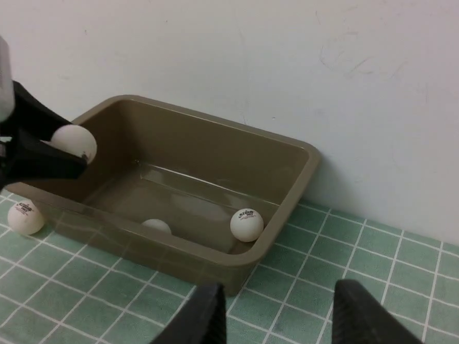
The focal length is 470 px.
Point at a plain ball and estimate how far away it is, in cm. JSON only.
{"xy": [247, 223], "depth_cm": 54.6}
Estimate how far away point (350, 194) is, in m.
0.61
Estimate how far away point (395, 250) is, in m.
0.57
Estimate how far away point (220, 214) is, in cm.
60.4
